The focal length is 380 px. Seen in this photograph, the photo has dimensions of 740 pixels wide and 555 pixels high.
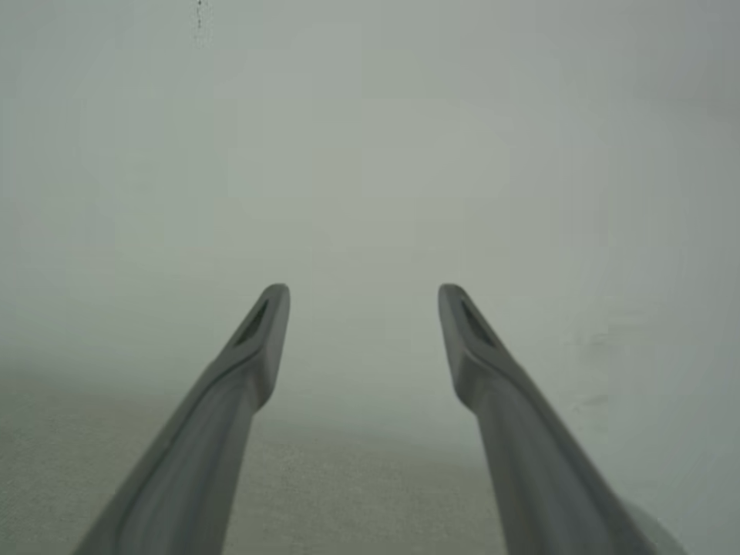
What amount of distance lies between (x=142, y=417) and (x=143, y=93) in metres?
0.476

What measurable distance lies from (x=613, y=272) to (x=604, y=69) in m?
0.275

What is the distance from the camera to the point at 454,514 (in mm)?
370

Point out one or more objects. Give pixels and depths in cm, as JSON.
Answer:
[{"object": "pale wall", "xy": [361, 154], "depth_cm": 54.7}]

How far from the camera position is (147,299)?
62.7cm

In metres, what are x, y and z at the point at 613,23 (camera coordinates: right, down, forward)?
(0.321, -0.334, 0.486)

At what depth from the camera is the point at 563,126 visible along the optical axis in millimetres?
514

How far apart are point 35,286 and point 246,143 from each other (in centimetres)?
48.1

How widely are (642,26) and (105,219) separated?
841mm

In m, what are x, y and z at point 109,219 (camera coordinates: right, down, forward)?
(-0.432, -0.097, 0.608)

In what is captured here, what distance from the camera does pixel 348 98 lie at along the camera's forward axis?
1.757 feet

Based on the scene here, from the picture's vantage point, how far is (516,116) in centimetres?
51.7

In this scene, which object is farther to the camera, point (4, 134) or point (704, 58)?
point (4, 134)

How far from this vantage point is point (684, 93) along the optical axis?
0.491 m

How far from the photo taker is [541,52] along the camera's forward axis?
1.644ft

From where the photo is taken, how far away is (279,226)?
1.897 feet

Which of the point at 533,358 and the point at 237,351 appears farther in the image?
the point at 533,358

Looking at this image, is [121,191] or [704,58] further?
[121,191]
